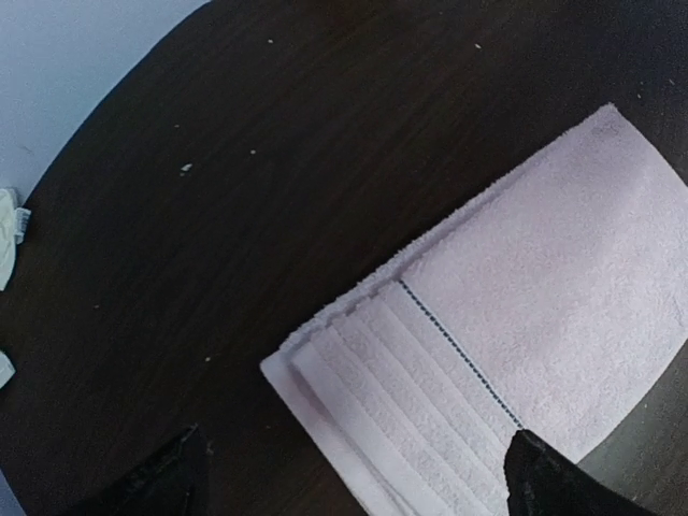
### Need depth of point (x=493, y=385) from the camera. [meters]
0.184 m.

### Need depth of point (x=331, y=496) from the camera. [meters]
0.180 m.

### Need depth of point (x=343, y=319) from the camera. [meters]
0.204 m.

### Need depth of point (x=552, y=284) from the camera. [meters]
0.194 m.

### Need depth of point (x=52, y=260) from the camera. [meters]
0.246 m.

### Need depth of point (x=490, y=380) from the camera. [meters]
0.185 m.

